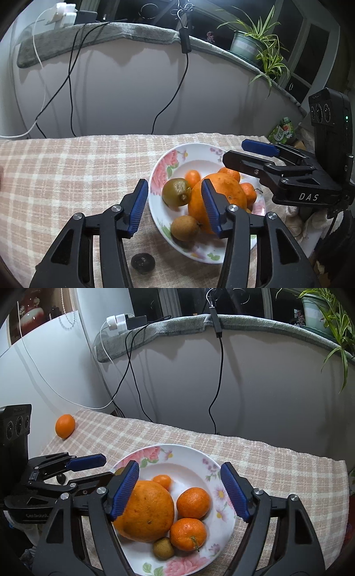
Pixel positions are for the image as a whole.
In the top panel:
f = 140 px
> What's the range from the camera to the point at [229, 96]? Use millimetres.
419 mm.
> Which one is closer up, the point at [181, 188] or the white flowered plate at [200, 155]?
The point at [181, 188].
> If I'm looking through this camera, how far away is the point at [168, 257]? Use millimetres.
118 mm.
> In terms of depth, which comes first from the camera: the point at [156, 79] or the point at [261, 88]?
The point at [156, 79].
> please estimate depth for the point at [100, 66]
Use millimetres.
242 mm.
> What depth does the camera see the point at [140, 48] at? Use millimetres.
243 mm.
